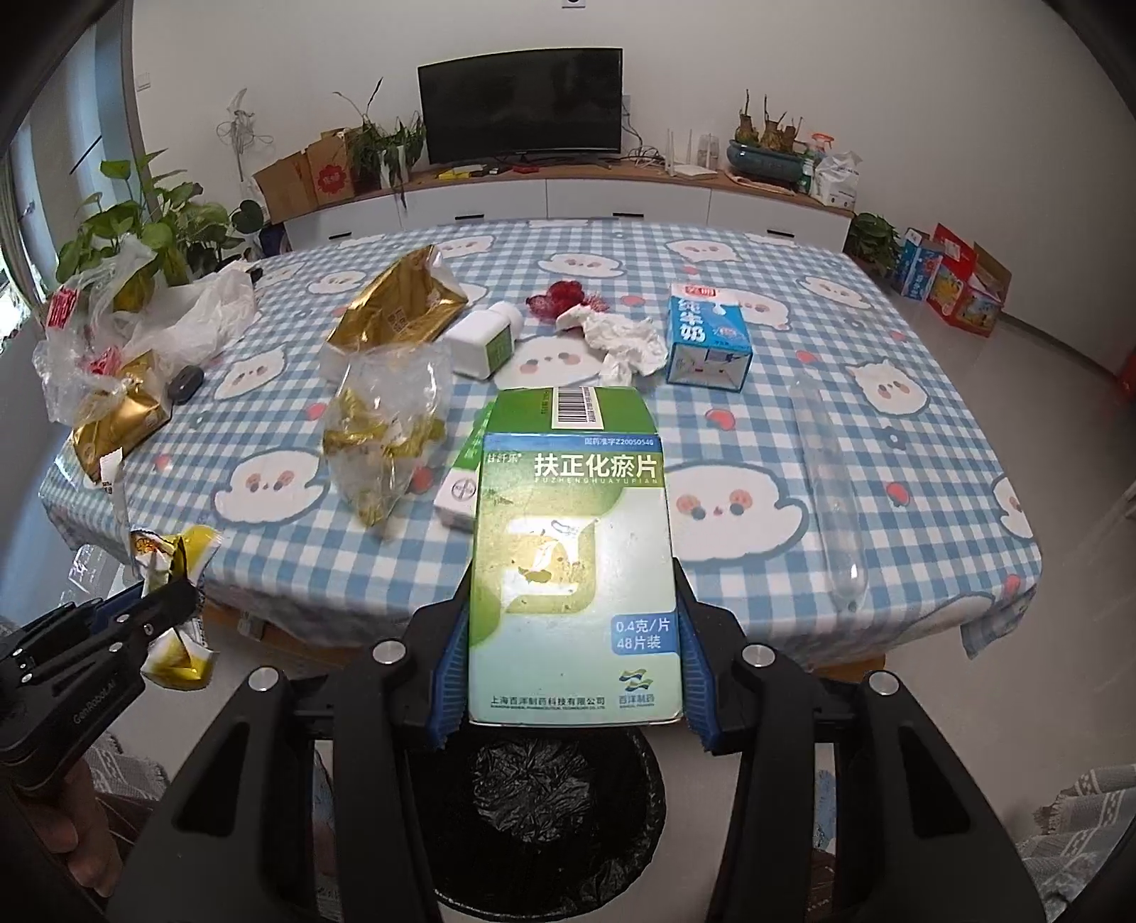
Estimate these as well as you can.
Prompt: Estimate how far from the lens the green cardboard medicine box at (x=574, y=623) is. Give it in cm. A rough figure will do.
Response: 9 cm.

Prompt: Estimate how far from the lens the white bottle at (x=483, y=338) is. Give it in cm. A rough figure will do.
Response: 33 cm.

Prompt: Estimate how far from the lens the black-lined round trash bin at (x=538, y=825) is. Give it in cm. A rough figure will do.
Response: 46 cm.

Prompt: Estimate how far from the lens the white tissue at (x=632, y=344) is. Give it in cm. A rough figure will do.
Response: 35 cm.

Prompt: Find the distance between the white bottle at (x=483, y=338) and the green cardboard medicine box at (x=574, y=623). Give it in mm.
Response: 281 mm.

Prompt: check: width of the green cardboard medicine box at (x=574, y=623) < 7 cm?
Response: Yes.

